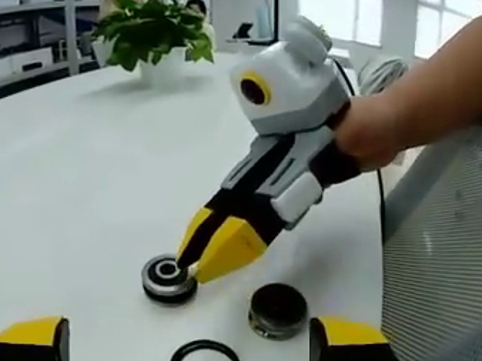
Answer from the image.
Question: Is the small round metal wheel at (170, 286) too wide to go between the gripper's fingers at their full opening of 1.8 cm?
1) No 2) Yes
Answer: 2) Yes

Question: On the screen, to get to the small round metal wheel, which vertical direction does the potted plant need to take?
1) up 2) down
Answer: 2) down

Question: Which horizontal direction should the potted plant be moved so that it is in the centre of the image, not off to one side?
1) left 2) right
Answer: 2) right

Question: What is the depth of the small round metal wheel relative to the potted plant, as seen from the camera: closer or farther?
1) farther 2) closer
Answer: 2) closer

